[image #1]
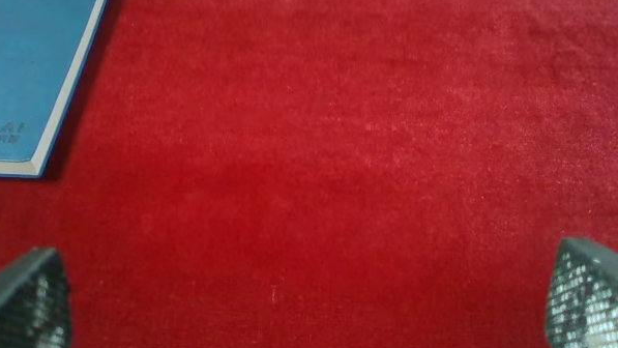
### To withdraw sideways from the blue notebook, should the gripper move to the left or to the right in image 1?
right

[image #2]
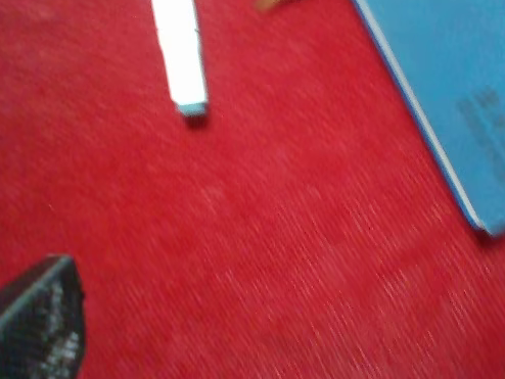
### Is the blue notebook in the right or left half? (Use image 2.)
right

